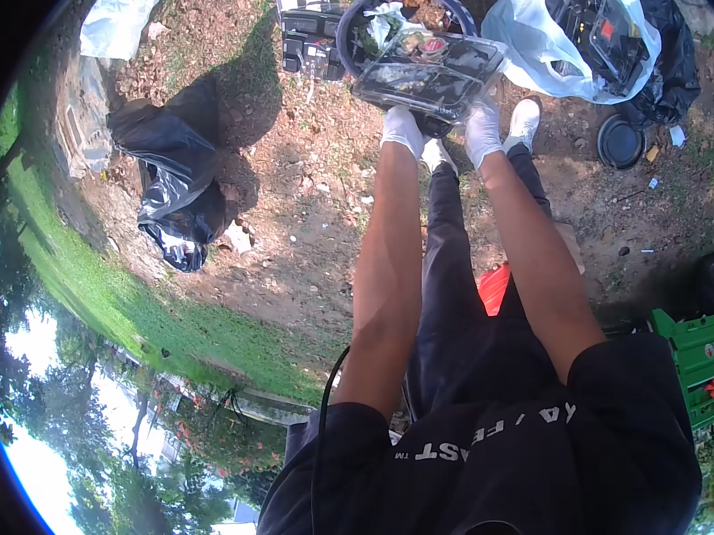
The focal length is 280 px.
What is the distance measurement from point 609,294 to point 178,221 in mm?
2732

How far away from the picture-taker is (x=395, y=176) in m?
0.357

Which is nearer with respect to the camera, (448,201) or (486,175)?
(486,175)

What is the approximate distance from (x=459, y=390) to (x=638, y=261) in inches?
67.68

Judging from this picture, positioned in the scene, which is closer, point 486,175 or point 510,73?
point 486,175

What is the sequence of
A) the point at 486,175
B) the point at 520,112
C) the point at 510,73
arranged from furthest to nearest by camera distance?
the point at 520,112, the point at 510,73, the point at 486,175

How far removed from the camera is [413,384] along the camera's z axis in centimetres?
47.6

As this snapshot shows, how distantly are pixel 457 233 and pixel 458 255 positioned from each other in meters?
0.085

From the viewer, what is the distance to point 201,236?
1.334 m

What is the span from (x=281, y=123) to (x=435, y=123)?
985 millimetres

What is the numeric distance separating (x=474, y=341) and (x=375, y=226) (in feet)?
0.932

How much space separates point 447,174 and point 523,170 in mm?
300

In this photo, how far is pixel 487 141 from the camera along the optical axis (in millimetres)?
352

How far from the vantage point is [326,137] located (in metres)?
1.145

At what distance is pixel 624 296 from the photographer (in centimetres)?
123.1

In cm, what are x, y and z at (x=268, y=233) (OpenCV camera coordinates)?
(-60.1, -23.1, 178.0)

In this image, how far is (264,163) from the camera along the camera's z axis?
1346 millimetres

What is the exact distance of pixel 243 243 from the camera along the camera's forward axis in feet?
6.300

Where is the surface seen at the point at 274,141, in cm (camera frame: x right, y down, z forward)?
(-42.9, -62.9, 123.0)

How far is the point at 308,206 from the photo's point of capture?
1.507 m

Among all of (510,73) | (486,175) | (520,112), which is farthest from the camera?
(520,112)

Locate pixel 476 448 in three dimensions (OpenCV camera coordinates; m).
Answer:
(0.104, 0.165, 0.191)
